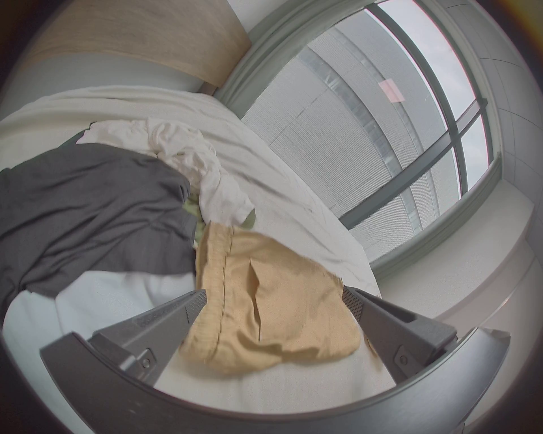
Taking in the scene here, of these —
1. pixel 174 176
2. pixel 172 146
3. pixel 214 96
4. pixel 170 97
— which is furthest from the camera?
pixel 214 96

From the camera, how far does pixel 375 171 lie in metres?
1.104

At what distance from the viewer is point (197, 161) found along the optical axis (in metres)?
0.223

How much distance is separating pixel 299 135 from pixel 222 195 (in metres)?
1.033

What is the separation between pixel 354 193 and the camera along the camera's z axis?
125.2cm

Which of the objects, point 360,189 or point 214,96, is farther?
point 360,189

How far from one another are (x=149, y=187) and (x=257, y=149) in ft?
2.138

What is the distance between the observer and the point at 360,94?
2.576 ft

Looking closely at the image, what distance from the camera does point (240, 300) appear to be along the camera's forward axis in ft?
0.512

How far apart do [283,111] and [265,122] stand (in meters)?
0.168

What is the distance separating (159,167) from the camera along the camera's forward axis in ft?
0.541

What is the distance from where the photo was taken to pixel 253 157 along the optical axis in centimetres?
58.3

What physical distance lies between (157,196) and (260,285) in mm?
173

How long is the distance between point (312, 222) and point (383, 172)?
106.2 centimetres

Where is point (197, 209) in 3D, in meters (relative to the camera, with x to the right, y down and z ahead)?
(-0.115, -0.012, 0.215)

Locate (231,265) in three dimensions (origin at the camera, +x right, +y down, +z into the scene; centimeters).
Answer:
(-5.0, 6.1, 17.6)

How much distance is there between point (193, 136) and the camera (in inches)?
9.24

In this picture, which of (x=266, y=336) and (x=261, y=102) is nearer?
(x=266, y=336)

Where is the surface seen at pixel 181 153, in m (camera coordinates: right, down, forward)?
(-0.149, -0.106, 0.210)

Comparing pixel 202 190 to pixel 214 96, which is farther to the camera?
pixel 214 96

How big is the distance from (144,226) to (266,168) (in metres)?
0.537

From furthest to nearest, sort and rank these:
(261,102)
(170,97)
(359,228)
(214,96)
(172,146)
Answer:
(359,228), (261,102), (214,96), (170,97), (172,146)

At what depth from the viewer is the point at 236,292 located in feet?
0.520
